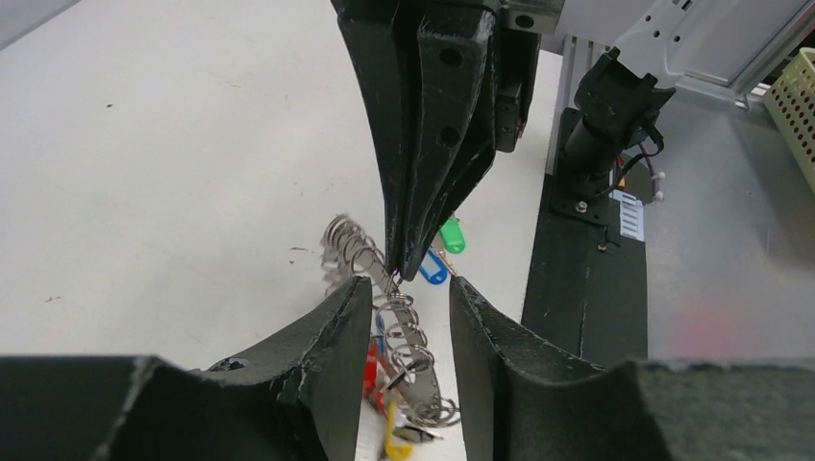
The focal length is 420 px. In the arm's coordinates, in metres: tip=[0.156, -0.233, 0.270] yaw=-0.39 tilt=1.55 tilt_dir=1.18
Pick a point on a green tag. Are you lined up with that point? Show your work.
Green tag: at (454, 249)
Spot straight below the gripper: (391, 442)
Error right in the picture ~ 0.060 m
Error up in the picture ~ 0.189 m
Picture right, in the arm's axes = (cos(yaw), sin(yaw)) = (cos(-0.39), sin(-0.39)) = (0.925, -0.380)
Picture up, in the arm's axes = (-sin(yaw), cos(yaw)) = (0.380, 0.925)
Move = error right * picture right + error up * picture up = 0.060 * (0.925, -0.380) + 0.189 * (0.380, 0.925) = (0.127, 0.152) m
New position = tip + move = (0.156, -0.233) + (0.127, 0.152) = (0.283, -0.081) m
Distance to move = sqrt(0.127**2 + 0.152**2) = 0.198 m
Lined up (within 0.02 m)? 0.198 >= 0.02, so no
